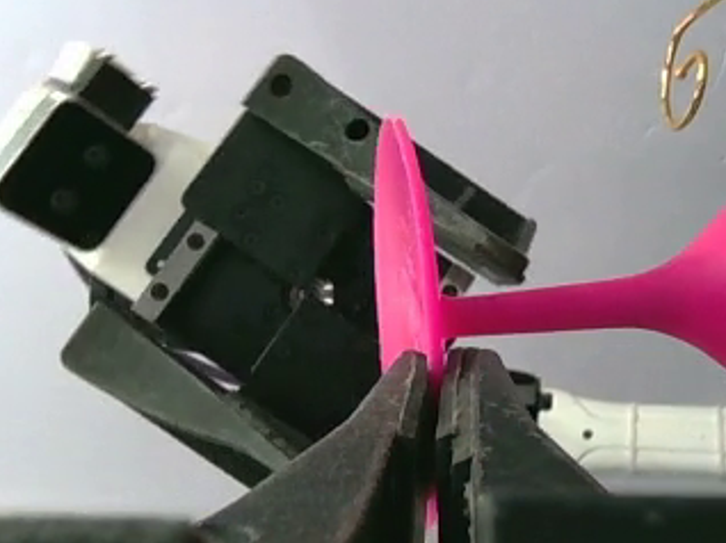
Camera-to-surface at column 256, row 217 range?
I'd estimate 29.5 cm.
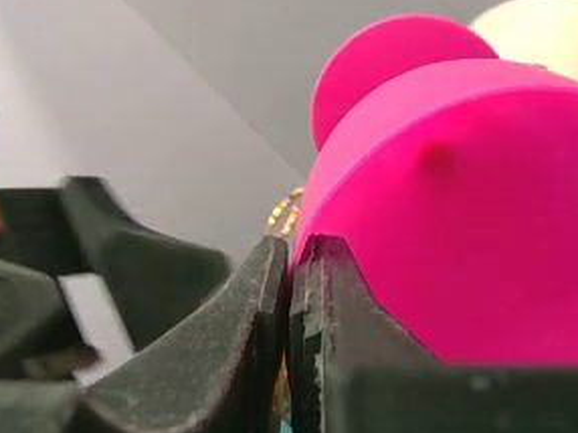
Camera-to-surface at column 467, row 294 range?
I'd estimate 19.3 cm.
